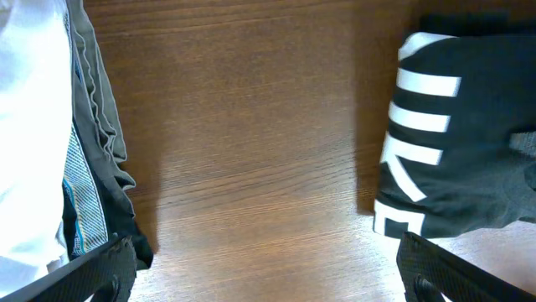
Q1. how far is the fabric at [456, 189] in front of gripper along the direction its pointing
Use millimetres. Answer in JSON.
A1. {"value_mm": 136}

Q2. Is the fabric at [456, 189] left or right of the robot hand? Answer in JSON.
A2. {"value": "right"}

